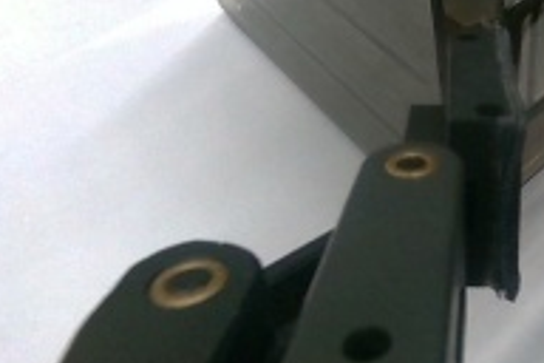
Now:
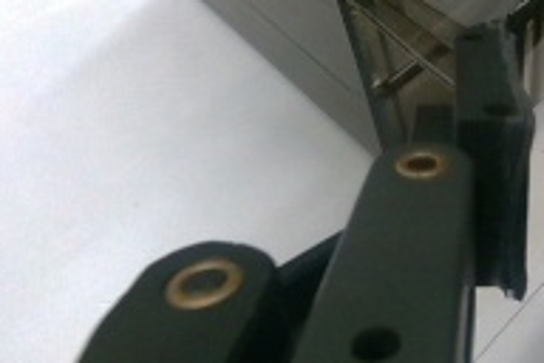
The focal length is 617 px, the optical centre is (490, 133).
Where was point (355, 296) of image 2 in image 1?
on the gripper
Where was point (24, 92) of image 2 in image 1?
[64, 132]
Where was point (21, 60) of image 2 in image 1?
[61, 97]
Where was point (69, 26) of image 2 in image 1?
[113, 62]
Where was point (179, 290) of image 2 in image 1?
on the gripper
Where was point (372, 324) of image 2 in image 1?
on the gripper
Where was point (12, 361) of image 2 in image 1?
out of view
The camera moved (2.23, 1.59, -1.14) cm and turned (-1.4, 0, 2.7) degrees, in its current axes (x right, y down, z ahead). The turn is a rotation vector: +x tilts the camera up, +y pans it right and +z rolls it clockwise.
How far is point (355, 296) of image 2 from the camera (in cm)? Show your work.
In image 1: it moves with the camera, so can't triangulate
Estimated depth: about 5.9 cm
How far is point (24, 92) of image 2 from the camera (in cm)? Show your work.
In image 1: (64, 132)
Lens distortion: too large to triangulate
Estimated depth: about 21.3 cm
